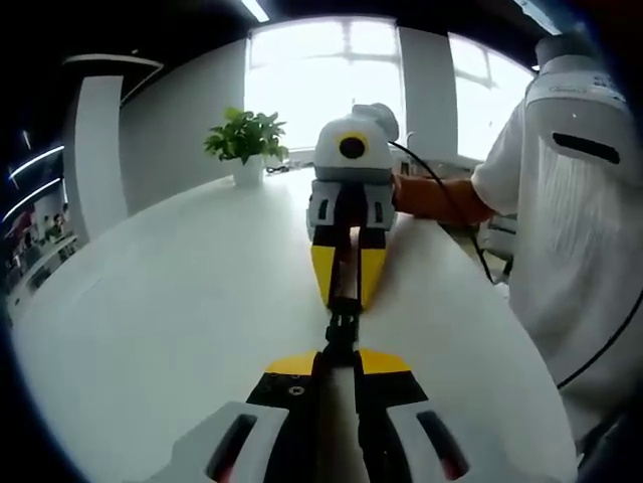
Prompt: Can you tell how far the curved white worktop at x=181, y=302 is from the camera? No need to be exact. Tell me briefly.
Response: That's 18 centimeters.

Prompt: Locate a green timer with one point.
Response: I'd need a view that shows the green timer, and this one doesn't.

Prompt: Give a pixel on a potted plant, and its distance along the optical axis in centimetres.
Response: x=246, y=141, 72 centimeters

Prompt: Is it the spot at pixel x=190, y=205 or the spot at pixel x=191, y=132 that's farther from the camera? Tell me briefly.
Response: The farther one is the spot at pixel x=191, y=132.

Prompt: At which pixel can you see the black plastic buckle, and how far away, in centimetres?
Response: x=342, y=327, 14 centimeters

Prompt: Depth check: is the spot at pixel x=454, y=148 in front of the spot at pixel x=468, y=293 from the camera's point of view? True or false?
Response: false

